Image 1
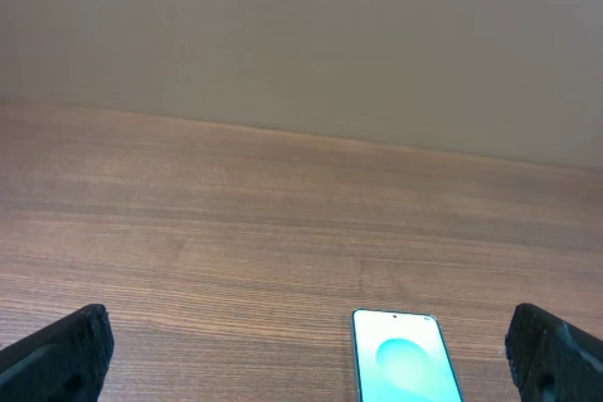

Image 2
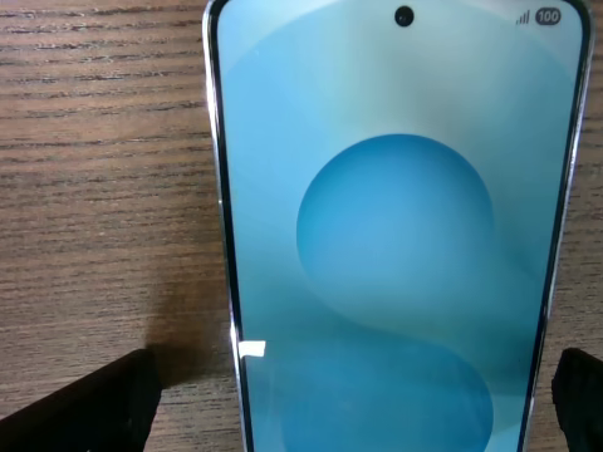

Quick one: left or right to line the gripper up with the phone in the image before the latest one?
right

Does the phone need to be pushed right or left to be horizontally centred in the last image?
left

